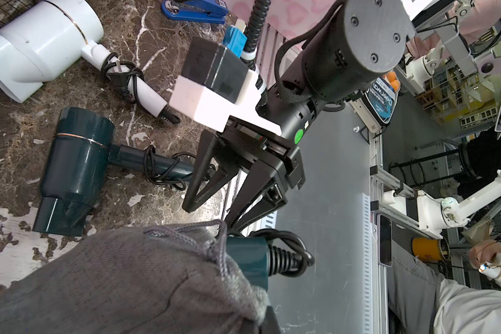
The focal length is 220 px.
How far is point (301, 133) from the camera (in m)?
0.231
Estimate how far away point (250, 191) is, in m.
0.193
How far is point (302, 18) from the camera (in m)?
0.629
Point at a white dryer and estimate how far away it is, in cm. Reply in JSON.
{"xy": [36, 42], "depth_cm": 29.0}
